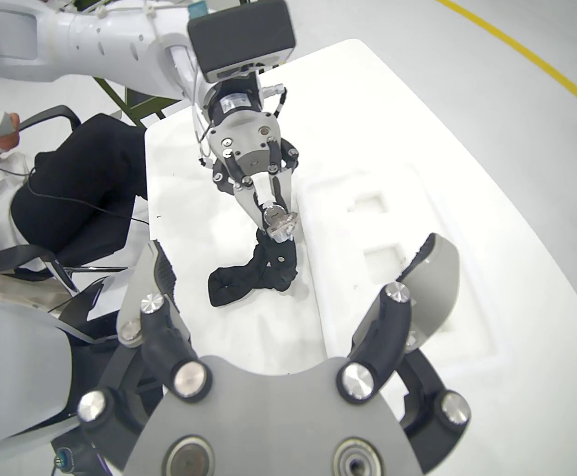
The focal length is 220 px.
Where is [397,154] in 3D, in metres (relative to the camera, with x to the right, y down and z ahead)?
(0.194, -0.150, 0.393)

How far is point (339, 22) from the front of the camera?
1.56 m

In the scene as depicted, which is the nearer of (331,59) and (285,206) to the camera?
(285,206)

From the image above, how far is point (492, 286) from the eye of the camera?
0.30 meters

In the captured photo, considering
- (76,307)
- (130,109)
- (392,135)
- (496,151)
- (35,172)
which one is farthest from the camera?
(496,151)

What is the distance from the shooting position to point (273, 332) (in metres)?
0.34

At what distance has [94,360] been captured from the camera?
57.8cm

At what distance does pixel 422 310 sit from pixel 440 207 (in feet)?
0.99

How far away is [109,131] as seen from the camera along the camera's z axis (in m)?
0.53

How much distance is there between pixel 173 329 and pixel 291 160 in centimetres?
18.9

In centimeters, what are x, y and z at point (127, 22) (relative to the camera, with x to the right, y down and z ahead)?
(-18.4, -24.6, 21.7)

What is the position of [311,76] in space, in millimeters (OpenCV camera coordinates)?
(52, -378, 496)

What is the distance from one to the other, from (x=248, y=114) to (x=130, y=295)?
20.6 cm

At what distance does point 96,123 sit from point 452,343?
2.782 feet

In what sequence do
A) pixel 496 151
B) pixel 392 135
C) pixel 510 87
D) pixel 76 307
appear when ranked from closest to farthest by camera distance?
pixel 392 135 < pixel 76 307 < pixel 496 151 < pixel 510 87

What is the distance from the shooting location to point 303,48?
150.8cm

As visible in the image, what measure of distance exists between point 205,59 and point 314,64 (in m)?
0.50

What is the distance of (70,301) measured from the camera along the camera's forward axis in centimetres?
69.5

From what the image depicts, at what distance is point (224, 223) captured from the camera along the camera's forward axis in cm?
41.2

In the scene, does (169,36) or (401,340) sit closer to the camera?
(401,340)

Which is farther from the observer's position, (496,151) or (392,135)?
(496,151)

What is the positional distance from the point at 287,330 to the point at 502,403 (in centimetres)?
28.6

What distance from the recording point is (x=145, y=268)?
0.10 metres
